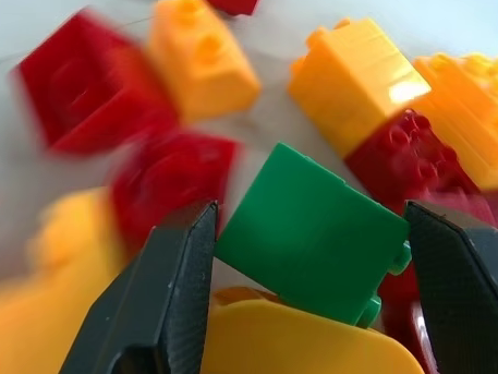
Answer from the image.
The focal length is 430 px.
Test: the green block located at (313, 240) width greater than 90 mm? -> no
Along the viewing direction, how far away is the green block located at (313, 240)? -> Maybe 3.9 in.
